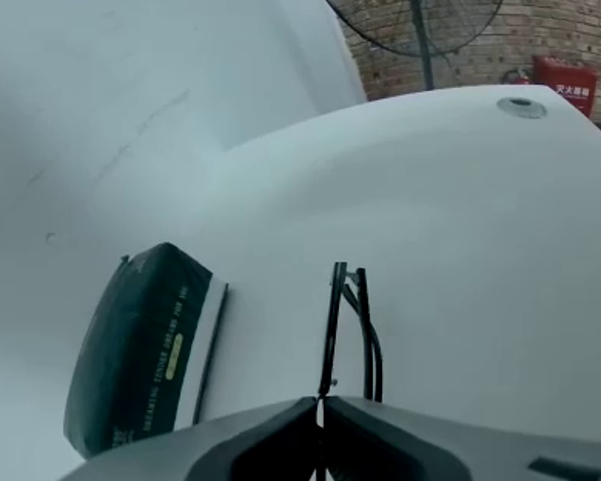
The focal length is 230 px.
Query: Depth estimate for the point at (208, 185), please. A rough figure will do.
Result: 16 inches
Query: How far is it from the point at (196, 235) over to the point at (208, 185)? A rough figure will do.
Result: 5 inches
Query: Depth to the point at (250, 225), please. A rough figure will do.
Result: 10 inches
Query: Camera distance of the point at (515, 211)? A rough figure will do.
Result: 5 inches
Query: How far into the scene is the point at (325, 265), counting from the camera? A rough figure will do.
Result: 7 inches
Query: Could you estimate how far the point at (156, 333) is from the camera? A rough figure will do.
Result: 5 inches
Query: Which has the lower depth value, the point at (265, 295) or the point at (196, 235)?
Result: The point at (265, 295)
